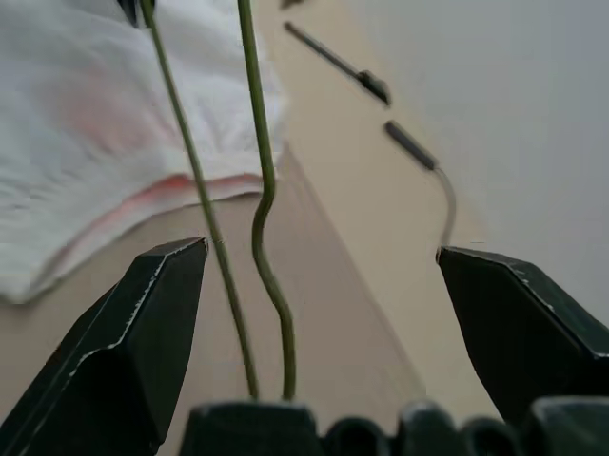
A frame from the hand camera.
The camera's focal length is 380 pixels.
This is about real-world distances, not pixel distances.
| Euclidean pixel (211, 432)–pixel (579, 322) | 2 inches. |
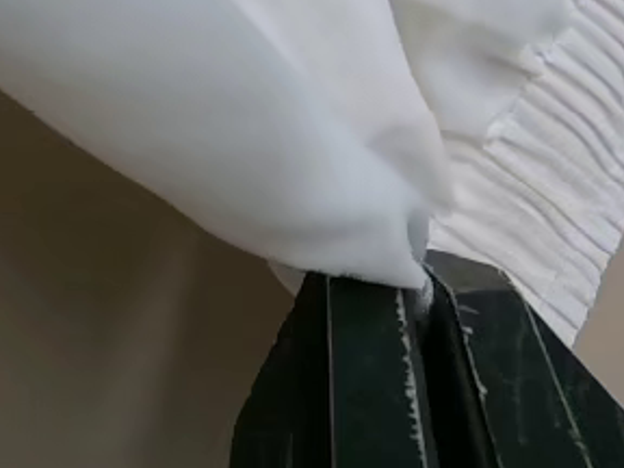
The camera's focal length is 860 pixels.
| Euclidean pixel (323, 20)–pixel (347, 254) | 1 inch. |
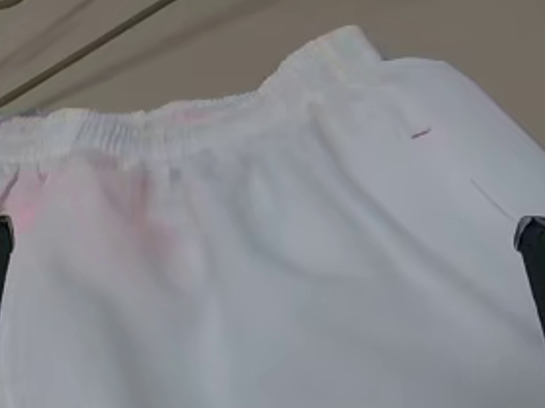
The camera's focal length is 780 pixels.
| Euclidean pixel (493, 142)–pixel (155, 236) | 5 inches. |
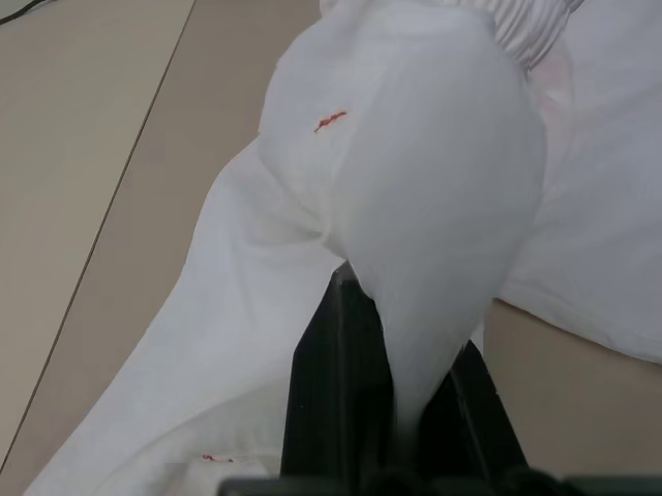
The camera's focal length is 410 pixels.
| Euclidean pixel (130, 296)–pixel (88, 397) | 2 inches. |
